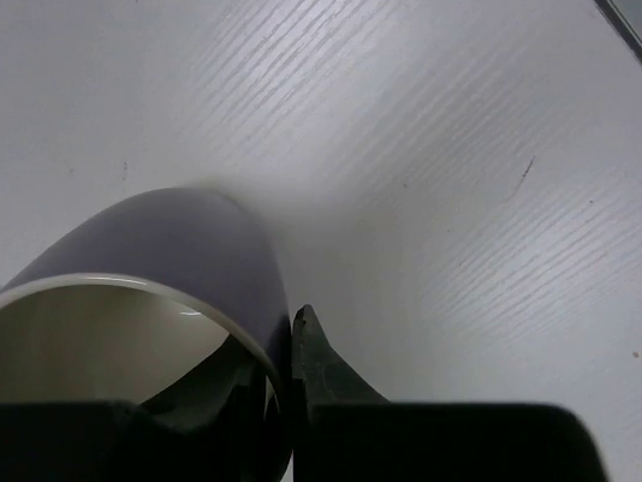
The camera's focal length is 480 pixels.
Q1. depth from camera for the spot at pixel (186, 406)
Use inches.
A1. 2.9 in

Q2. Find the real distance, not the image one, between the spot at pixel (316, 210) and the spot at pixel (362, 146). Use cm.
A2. 3.2 cm

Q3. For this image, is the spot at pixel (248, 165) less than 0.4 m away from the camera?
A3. yes

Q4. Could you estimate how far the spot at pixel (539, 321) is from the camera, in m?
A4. 0.209 m

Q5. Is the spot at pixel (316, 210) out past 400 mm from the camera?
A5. no

